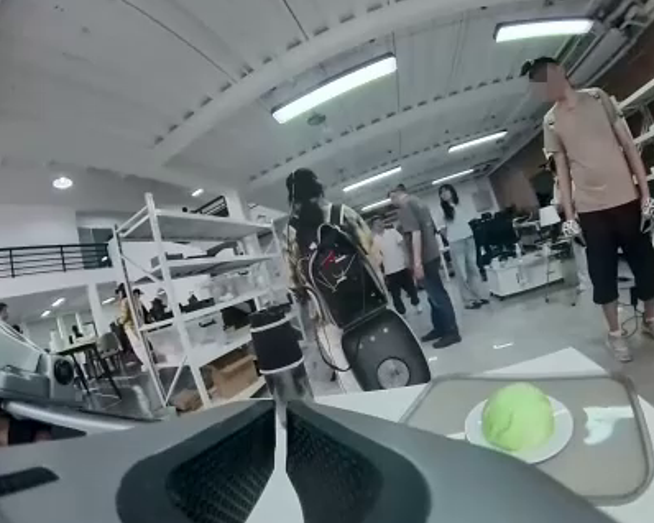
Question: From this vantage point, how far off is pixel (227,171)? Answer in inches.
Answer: I'd say 142.0 in.

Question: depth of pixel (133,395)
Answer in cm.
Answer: 211.3 cm from the camera.

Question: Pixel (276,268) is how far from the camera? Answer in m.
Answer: 3.585 m, roughly.

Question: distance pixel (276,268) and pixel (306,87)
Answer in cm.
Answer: 238.0 cm

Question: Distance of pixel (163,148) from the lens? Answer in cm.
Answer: Its depth is about 227.9 cm.

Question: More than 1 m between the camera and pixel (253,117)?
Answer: Yes.

